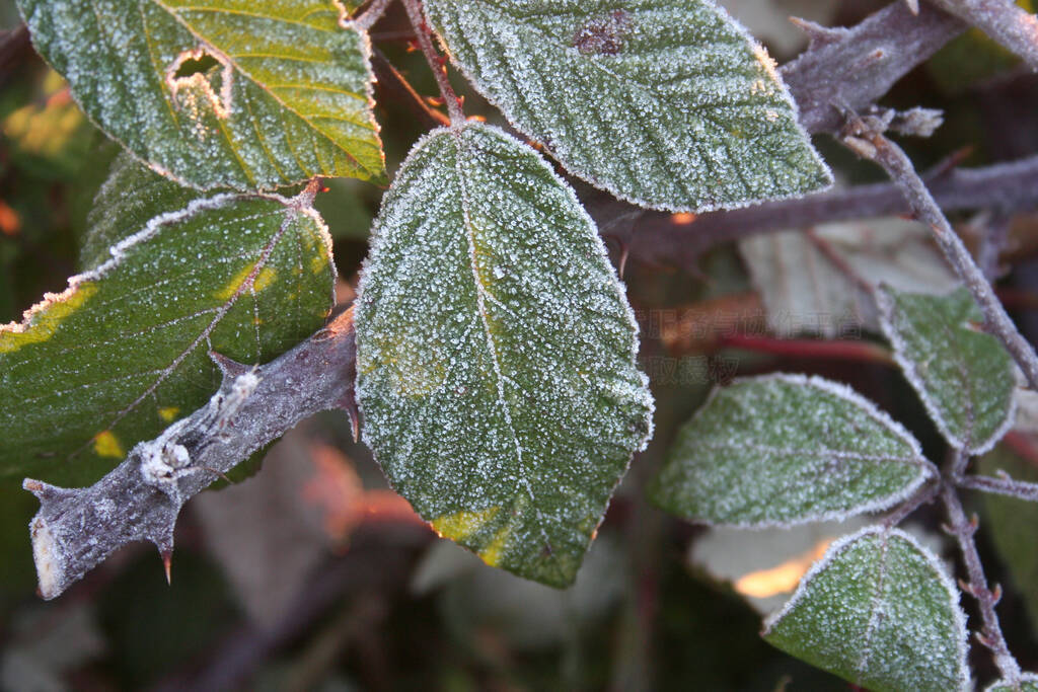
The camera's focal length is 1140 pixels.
From the image, the width of the brown branch at (189, 458) is estimated at 0.9 cm.
The brown branch at (189, 458) appears at a camera distance of 15.2 cm.
